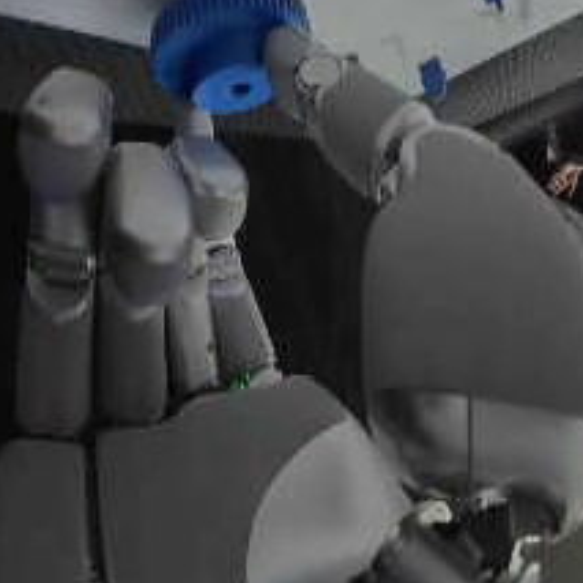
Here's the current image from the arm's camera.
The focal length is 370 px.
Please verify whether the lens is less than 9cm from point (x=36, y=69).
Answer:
No.
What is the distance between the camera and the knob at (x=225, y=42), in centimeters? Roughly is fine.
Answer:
Looks like 11cm.
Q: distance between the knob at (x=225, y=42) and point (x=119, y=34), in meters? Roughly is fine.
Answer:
0.06m or so.
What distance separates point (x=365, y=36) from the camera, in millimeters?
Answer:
That's 190mm.
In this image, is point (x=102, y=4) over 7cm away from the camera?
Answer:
Yes.
